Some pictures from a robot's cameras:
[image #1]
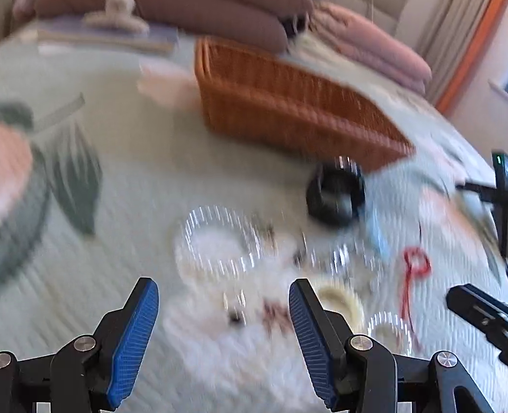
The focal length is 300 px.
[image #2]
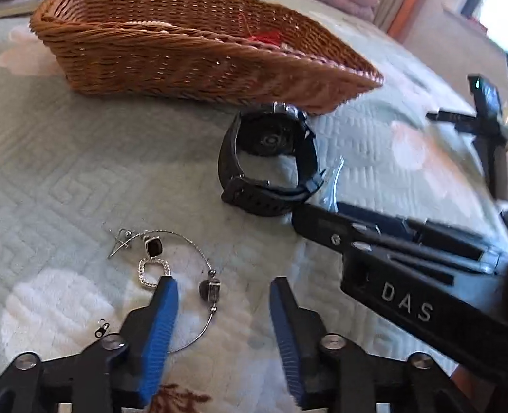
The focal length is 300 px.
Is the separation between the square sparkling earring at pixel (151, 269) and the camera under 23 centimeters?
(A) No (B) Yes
B
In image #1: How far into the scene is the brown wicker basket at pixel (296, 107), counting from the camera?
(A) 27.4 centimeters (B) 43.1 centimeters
A
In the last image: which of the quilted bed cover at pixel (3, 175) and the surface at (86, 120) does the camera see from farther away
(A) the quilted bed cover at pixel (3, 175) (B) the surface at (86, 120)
B
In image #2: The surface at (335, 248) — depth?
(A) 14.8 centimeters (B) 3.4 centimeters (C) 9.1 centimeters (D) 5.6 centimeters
A
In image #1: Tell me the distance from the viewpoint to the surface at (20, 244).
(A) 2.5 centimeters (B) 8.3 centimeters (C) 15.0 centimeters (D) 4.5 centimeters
C
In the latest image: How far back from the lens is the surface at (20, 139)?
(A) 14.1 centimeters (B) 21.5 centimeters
A
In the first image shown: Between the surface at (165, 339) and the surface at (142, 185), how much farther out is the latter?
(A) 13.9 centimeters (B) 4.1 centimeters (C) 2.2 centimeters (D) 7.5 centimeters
D
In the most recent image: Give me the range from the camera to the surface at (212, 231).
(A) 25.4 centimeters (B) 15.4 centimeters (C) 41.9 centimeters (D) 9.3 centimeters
B
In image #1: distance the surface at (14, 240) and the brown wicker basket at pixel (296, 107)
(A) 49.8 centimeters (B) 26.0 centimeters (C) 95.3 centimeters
B
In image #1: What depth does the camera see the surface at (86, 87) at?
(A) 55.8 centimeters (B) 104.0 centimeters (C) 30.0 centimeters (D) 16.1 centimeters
C
